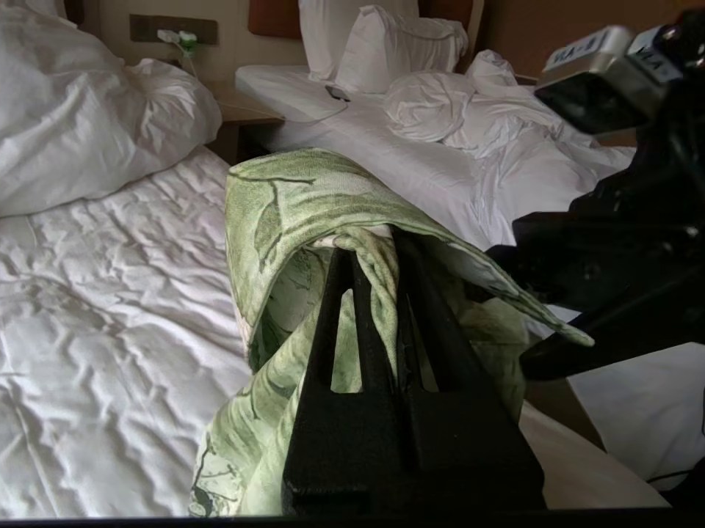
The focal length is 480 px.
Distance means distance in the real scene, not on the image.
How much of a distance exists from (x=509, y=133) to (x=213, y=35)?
4.060ft

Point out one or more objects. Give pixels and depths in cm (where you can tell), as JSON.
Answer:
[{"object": "bunched white duvet", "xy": [8, 95], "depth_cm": 75.3}, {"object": "bed", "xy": [8, 307], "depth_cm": 62.3}, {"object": "green leaf-print shirt", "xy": [294, 213]}]

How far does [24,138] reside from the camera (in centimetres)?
77.0

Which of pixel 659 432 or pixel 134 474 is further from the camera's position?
pixel 659 432

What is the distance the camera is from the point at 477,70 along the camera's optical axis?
1.708 metres

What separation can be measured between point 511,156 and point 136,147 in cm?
97.8

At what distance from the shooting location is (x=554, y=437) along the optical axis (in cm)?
64.4

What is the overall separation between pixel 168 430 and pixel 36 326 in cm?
24.9

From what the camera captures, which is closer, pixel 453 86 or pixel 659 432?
pixel 659 432

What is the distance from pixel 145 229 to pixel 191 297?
0.215 meters

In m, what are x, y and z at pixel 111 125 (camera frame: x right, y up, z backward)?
(-0.463, 0.266, -0.883)

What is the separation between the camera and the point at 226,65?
1974 mm

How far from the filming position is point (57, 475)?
459 mm

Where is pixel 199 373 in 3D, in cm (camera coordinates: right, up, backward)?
(-20.0, -14.3, -60.2)

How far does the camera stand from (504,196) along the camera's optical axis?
129.3 cm

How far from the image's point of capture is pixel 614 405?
1096 mm

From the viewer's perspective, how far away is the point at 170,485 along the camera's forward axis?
1.557 feet

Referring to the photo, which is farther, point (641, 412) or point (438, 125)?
point (438, 125)
